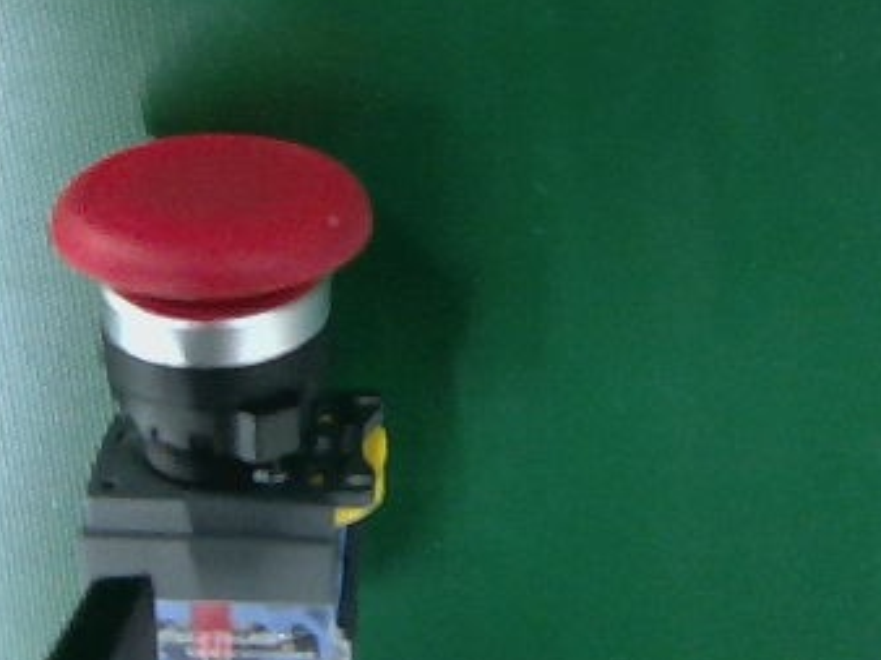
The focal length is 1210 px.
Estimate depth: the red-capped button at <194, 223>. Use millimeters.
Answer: Looks like 147 millimeters.
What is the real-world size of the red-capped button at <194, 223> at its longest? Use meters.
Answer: Around 0.039 meters, longest side.
